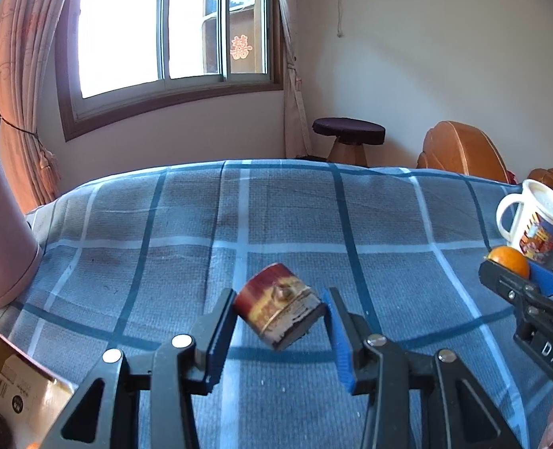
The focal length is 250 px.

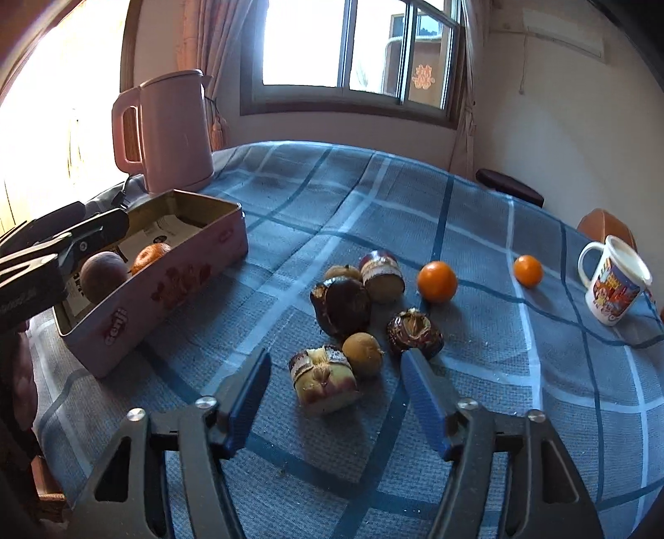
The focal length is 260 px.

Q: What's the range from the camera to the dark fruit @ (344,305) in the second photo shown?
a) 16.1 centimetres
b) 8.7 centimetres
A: a
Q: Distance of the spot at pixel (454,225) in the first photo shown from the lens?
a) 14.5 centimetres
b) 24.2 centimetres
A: b
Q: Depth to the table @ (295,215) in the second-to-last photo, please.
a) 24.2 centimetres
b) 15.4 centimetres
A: a
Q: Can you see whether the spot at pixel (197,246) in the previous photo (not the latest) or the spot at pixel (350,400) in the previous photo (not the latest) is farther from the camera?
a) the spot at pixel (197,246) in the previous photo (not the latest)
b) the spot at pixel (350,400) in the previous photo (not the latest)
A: a
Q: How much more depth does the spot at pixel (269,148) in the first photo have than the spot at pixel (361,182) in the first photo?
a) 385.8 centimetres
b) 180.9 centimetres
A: b
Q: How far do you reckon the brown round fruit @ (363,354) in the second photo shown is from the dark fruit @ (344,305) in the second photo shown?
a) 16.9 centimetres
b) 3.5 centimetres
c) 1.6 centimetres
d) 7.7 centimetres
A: b
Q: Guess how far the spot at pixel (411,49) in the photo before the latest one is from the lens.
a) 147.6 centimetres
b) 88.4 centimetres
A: a
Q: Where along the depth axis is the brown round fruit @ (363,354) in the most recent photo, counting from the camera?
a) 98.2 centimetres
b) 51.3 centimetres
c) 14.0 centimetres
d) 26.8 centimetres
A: c
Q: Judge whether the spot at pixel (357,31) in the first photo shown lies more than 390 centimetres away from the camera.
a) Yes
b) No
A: b
